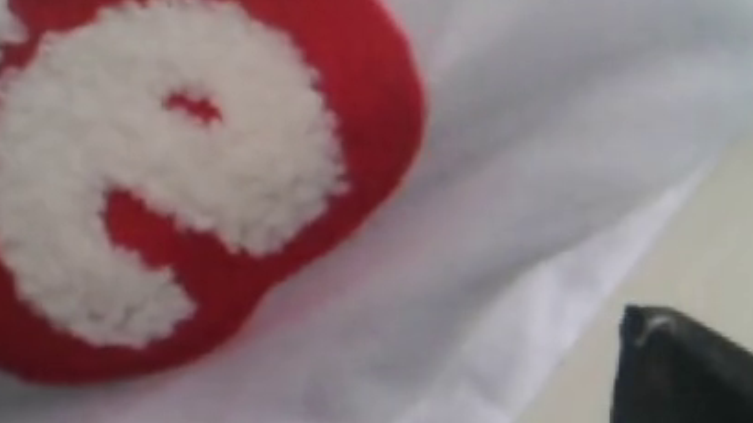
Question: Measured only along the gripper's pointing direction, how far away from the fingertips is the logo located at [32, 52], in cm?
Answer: Around 0.6 centimetres to go.

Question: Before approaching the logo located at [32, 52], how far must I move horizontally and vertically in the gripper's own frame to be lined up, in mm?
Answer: Go 28 millimetres left and 43 millimetres up.

